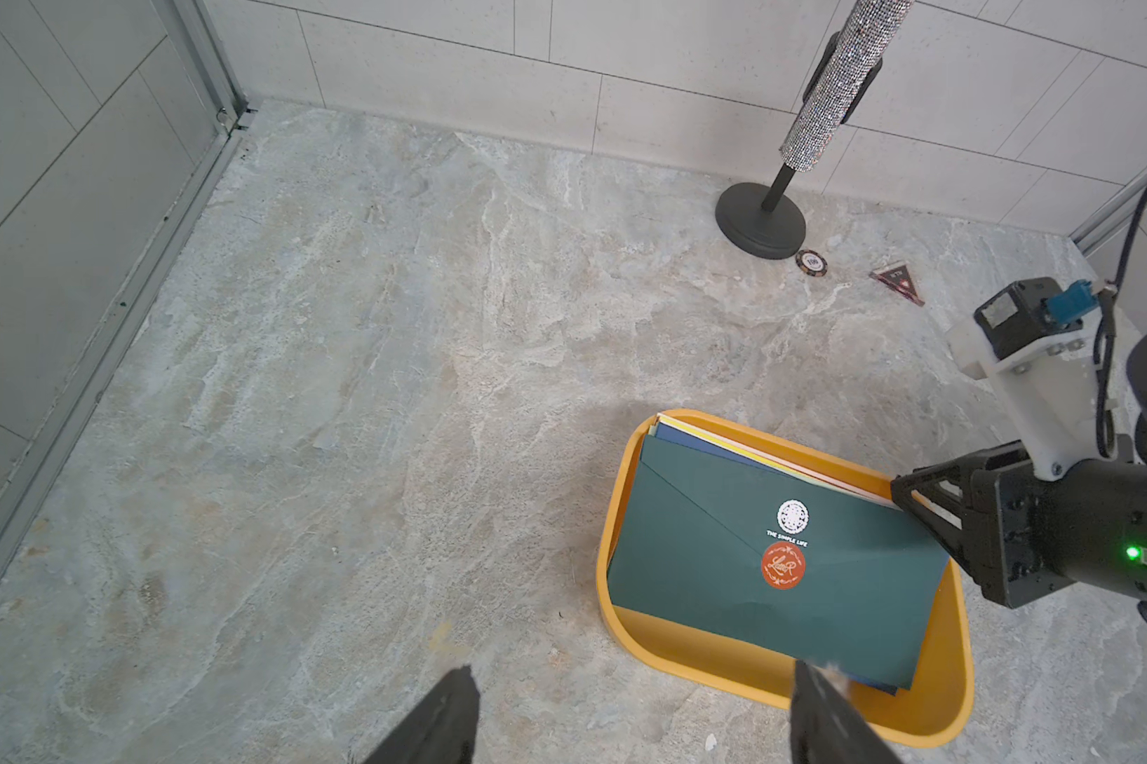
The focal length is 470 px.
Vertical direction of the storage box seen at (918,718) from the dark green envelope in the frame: down
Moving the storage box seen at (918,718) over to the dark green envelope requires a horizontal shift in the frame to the left.
